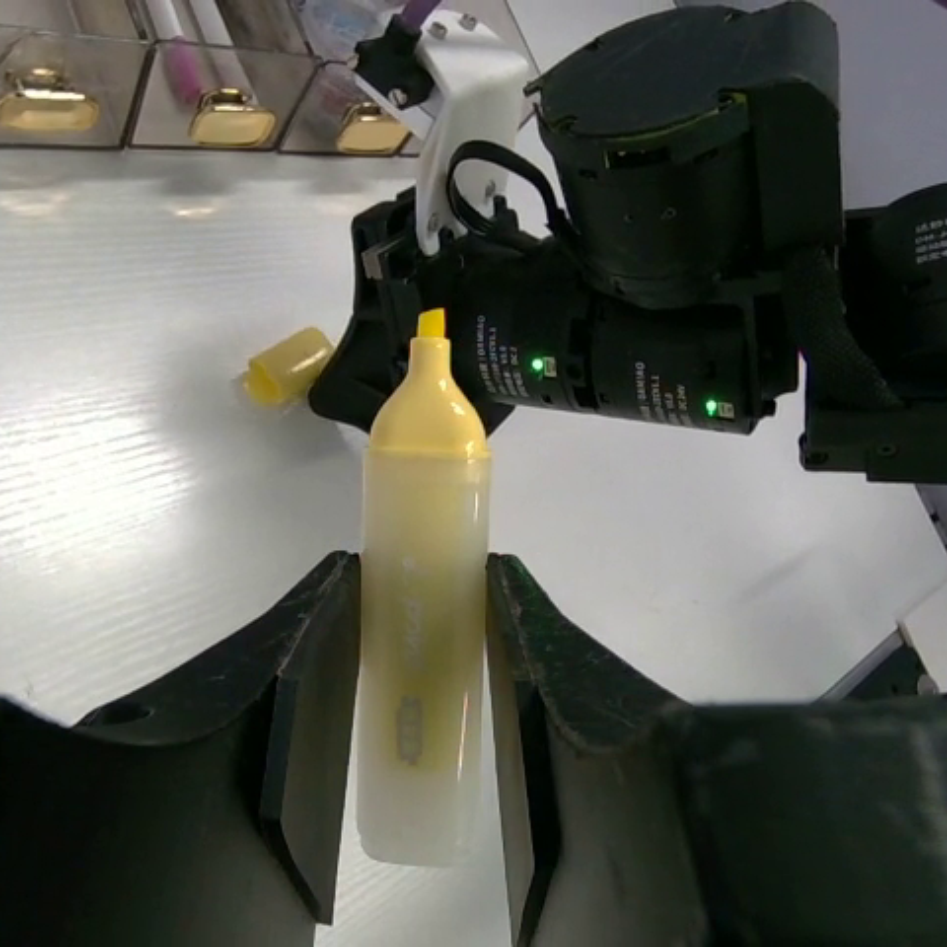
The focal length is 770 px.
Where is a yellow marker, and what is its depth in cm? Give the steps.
Location: (429, 462)
Endpoints: (415, 863), (431, 312)
Apparent size = sqrt((431 - 415)^2 + (863 - 312)^2) = 551 px
True size ≈ 10.4 cm
Distance from the camera = focal length * true size / apparent size = 770 * 10.4 / 551 = 14.5 cm
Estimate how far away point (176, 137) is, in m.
0.361
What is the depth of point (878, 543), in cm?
60.6
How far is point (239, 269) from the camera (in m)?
0.374
